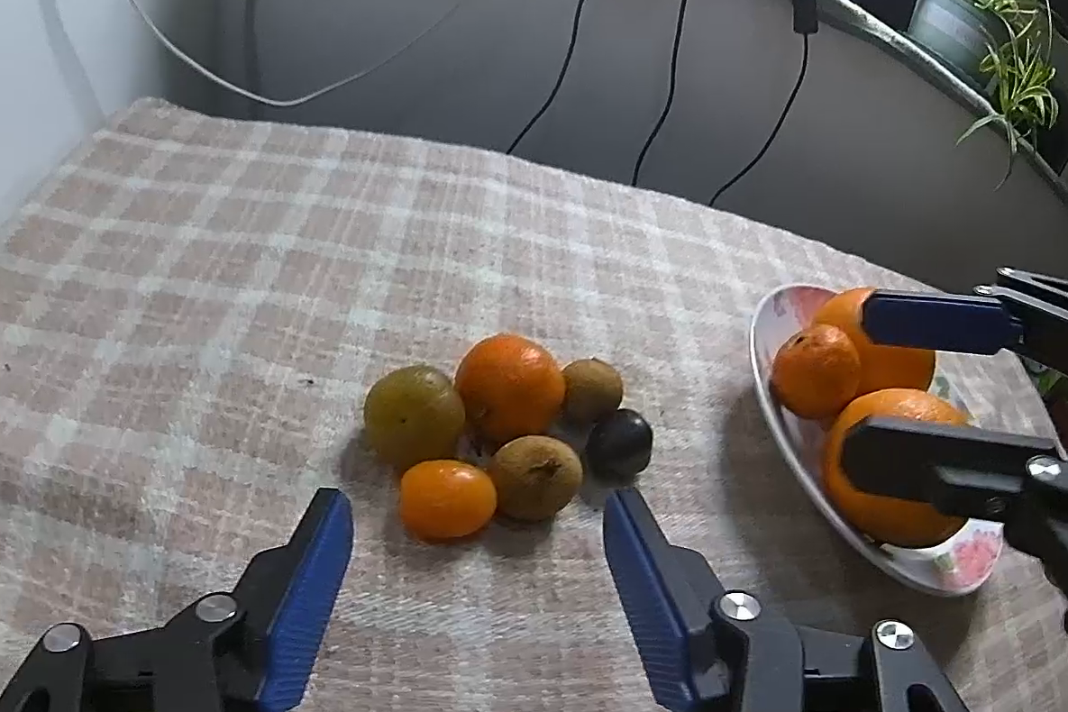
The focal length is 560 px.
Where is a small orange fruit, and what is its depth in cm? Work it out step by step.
Pixel: (446, 499)
Edge pixels: (400, 501), (497, 501)
Size in the image = 497 - 400 = 97 px
True size ≈ 2.8 cm
Distance from the camera = focal length × true size / size in the image = 560 × 2.8 / 97 = 16.2 cm
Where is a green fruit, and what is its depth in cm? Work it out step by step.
Pixel: (411, 410)
Edge pixels: (365, 430), (461, 402)
Size in the image = √((461 - 365)² + (430 - 402)²) = 100 px
True size ≈ 3.1 cm
Distance from the camera = focal length × true size / size in the image = 560 × 3.1 / 100 = 17.4 cm
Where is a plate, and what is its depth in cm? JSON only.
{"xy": [771, 329], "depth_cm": 23.2}
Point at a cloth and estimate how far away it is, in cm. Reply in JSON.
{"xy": [121, 410], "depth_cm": 16.3}
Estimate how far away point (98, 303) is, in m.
0.19
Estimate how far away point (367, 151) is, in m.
0.31
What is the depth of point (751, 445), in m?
0.22
